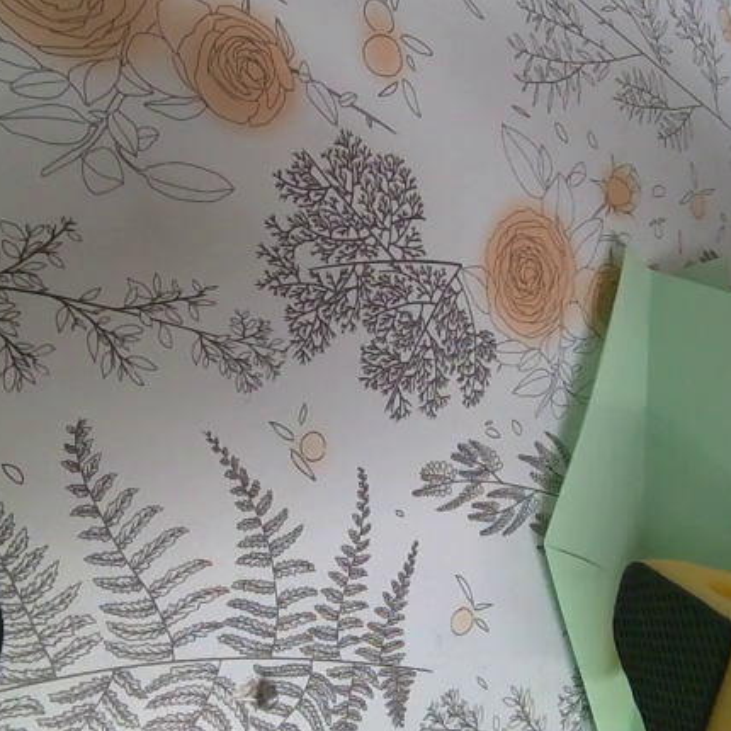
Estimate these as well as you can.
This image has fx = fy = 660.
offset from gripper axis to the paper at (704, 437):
right by 139 mm, down by 53 mm
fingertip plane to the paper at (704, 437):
122 mm
